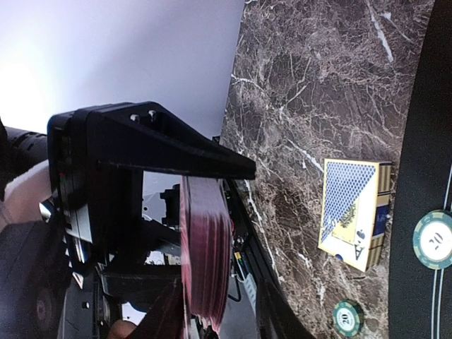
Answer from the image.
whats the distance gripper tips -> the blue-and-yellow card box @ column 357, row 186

around 143 mm

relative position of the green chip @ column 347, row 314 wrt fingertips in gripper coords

right: 127 mm, down: 123 mm and forward: 45 mm

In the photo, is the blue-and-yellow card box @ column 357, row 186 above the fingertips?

yes

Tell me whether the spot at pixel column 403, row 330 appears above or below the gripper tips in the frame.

below

